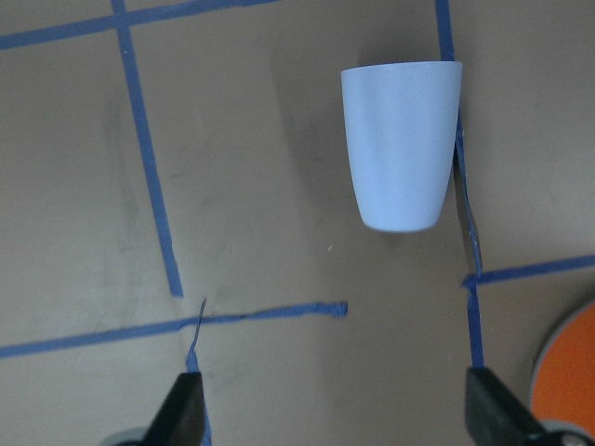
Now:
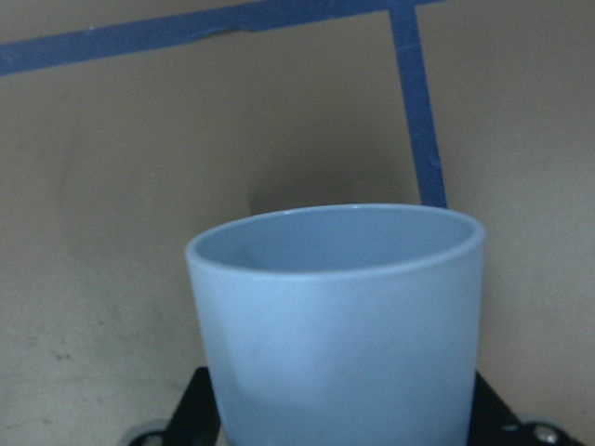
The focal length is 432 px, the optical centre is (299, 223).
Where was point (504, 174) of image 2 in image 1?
[488, 63]
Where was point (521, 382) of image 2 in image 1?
[491, 177]
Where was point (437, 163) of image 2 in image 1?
[452, 56]
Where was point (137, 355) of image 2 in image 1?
[298, 145]
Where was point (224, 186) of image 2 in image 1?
[345, 63]
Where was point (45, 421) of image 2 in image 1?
[254, 174]
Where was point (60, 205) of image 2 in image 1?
[269, 69]
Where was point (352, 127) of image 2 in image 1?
[410, 35]
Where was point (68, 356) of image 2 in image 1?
[267, 142]
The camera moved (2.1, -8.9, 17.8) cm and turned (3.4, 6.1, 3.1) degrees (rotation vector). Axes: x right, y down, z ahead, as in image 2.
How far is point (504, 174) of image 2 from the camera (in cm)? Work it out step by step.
Match in image 1: (488, 63)
Lens distortion: small
With the camera's turn undone = (488, 63) rotated by (-3.4, -6.1, -3.1) degrees = (425, 89)
Parallax in y = 89 - 174 = -85 px
Pixels from centre = 89 - 223 = -134 px
Depth = (focal length · move down - pixels from centre · move ahead) / parallax = (432 · (-8.9) - (-134) · 17.8) / (-85) = (-3844.8 - (-2385.2)) / (-85) = -1459.6 / (-85) = 17.2 cm
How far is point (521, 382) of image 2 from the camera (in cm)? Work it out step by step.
Match in image 1: (491, 177)
Lens distortion: small
With the camera's turn undone = (491, 177) rotated by (-3.4, -6.1, -3.1) degrees = (435, 195)
Parallax in y = 195 - 382 = -187 px
Pixels from centre = 195 - 223 = -28 px
Depth = (focal length · move down - pixels from centre · move ahead) / parallax = (432 · (-8.9) - (-28) · 17.8) / (-187) = (-3844.8 - (-498.4)) / (-187) = -3346.4 / (-187) = 17.9 cm
